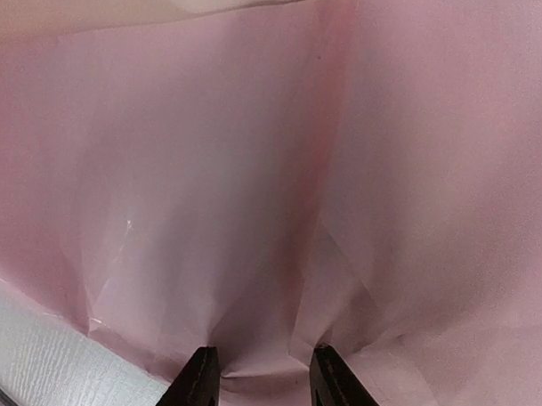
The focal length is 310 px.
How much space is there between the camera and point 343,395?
6.6 cm

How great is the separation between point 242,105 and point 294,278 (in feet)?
0.18

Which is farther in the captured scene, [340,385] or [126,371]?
[126,371]

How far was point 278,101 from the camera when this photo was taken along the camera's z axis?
86 millimetres

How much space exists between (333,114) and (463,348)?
0.335 feet

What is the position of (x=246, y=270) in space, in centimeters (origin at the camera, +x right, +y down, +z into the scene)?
(-0.7, 2.1, 9.3)

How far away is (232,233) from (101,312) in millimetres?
60

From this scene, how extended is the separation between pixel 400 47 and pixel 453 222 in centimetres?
5.9

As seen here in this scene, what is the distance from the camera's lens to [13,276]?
97 millimetres

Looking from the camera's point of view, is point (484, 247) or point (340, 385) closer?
point (340, 385)

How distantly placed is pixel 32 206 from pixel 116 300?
4.9 cm

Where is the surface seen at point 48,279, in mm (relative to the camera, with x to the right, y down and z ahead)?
(-87, 30, 96)

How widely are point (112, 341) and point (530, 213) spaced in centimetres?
16.9

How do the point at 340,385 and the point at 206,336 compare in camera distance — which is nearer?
the point at 340,385

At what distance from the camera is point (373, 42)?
0.08 metres

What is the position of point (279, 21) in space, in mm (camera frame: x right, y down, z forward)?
(3, -55, 83)

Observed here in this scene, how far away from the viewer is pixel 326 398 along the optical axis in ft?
0.25

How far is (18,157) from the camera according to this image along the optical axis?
9.0 cm

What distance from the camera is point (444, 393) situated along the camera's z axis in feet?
0.33

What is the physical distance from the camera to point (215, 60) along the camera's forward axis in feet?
0.28

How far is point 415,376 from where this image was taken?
9.8 centimetres
